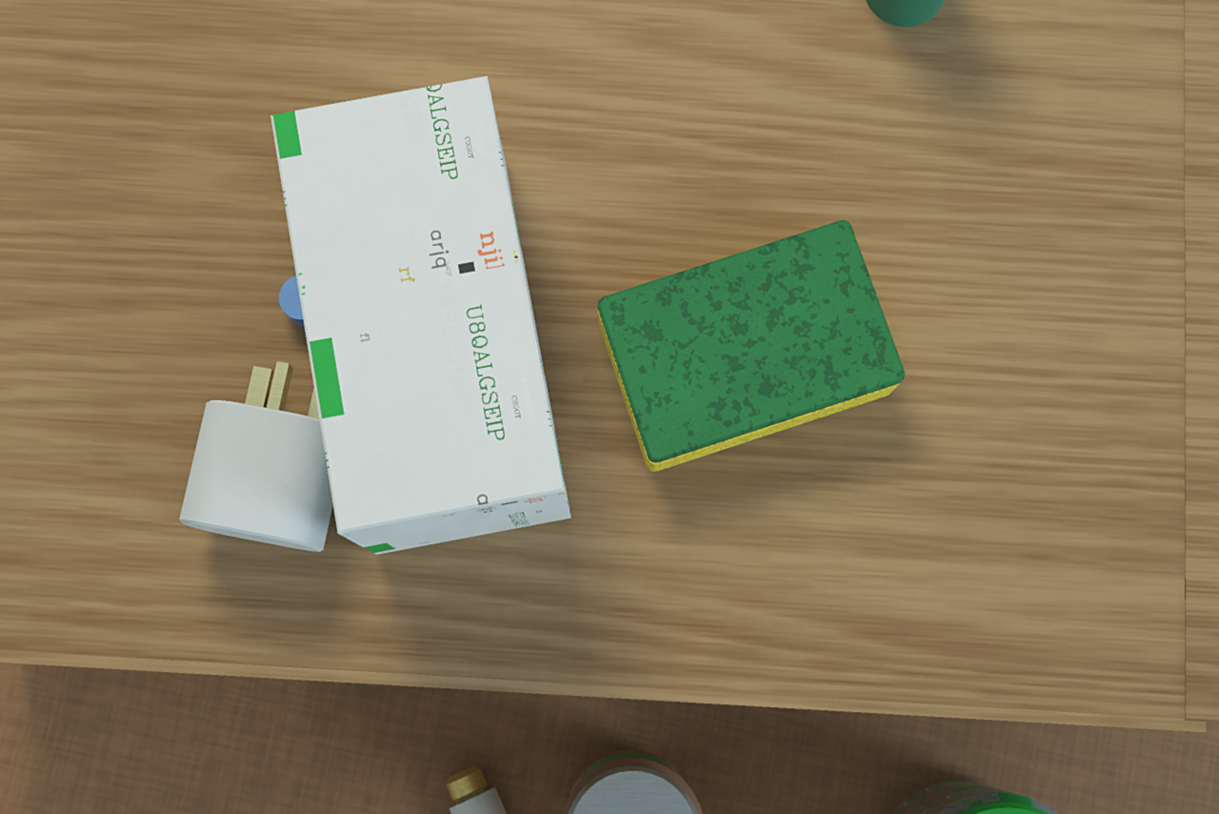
* **the sponge located at column 749, row 345 depth value:** 548mm.
* **the plug located at column 473, row 794 depth value:** 828mm.
* **the box located at column 418, row 317 depth value:** 496mm.
* **point column 413, row 713 depth value:** 854mm.
* **point column 664, row 806 depth value:** 727mm.
